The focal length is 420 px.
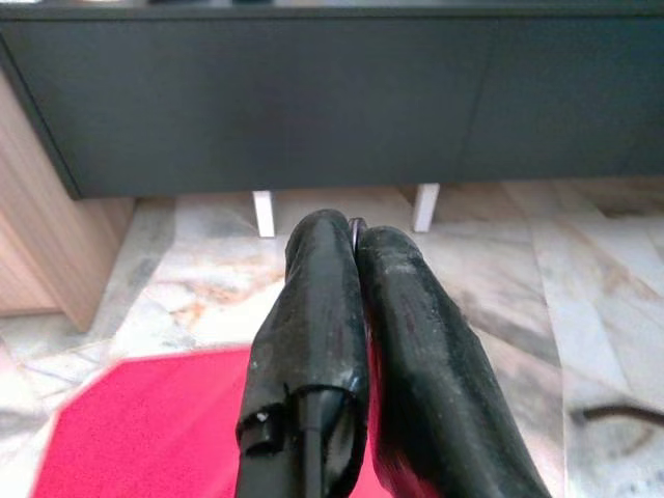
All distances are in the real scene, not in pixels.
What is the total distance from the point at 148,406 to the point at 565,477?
69.5 centimetres

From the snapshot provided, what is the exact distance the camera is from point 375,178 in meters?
0.866

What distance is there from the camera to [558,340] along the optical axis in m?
0.864

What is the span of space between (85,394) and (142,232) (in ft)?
2.773

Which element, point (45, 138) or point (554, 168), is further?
point (554, 168)

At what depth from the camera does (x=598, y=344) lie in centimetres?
85.8

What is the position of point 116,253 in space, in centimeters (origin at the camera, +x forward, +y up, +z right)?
(100.4, -2.9, -51.4)

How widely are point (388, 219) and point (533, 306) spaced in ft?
1.360

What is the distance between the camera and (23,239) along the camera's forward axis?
0.676 metres

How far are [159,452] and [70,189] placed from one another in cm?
69.9

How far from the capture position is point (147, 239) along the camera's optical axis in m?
1.063

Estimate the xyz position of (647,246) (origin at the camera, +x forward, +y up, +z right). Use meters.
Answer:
(1.064, -0.013, 0.817)

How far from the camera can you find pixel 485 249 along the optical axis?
1.050 meters

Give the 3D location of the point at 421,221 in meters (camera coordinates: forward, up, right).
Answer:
(1.065, 0.052, 0.233)

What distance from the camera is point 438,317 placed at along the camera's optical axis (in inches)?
2.38

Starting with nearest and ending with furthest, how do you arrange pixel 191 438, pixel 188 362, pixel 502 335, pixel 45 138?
pixel 191 438 → pixel 188 362 → pixel 45 138 → pixel 502 335

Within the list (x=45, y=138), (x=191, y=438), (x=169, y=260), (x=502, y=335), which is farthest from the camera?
(x=169, y=260)

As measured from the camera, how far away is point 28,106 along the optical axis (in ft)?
2.240

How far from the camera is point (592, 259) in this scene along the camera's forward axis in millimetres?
1030

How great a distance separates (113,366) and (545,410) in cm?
74.1

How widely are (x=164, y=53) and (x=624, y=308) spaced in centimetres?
105.4

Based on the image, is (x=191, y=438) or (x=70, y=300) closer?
(x=191, y=438)

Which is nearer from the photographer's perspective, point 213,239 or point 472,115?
point 472,115
